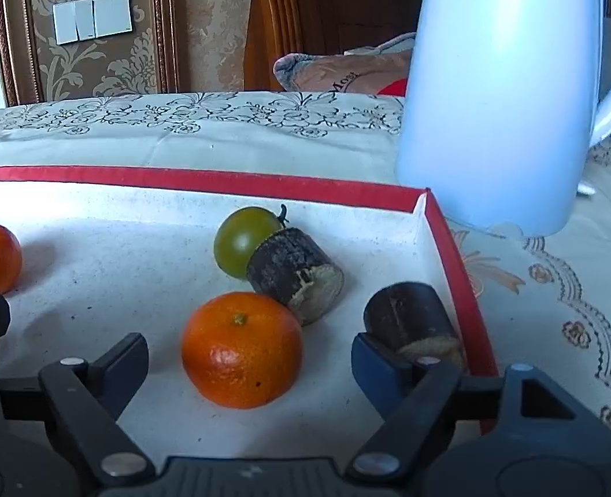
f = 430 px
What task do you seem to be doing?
I seem to be reaching into a shallow tray to pick up a piece of fruit.
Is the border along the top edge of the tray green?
No, it's red.
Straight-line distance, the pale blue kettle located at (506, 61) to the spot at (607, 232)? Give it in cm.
16.0
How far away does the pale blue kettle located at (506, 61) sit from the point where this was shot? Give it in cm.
22.4
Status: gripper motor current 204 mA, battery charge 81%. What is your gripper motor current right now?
It's 204 mA.
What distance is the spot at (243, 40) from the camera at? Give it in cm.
108.3
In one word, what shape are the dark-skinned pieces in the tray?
Cylindrical
